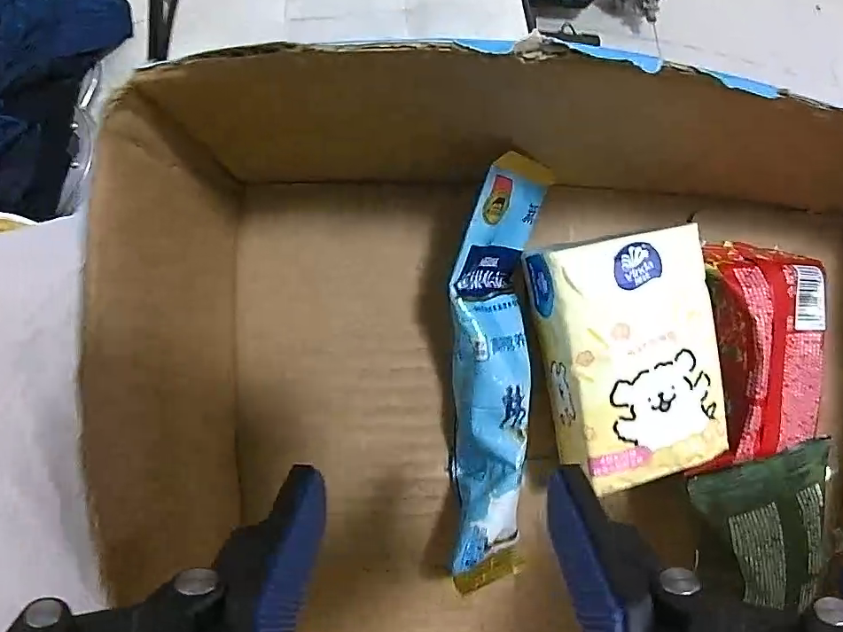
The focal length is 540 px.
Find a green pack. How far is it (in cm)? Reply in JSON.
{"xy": [771, 529], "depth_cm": 17.2}
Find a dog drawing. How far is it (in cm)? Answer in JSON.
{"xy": [663, 406], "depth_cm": 17.4}
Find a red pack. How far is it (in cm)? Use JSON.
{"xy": [776, 352], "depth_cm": 18.5}
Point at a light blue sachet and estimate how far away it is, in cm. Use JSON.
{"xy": [490, 370], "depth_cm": 17.7}
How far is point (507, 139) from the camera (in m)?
0.16
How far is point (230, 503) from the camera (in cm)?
18.6
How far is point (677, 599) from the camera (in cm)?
6.9
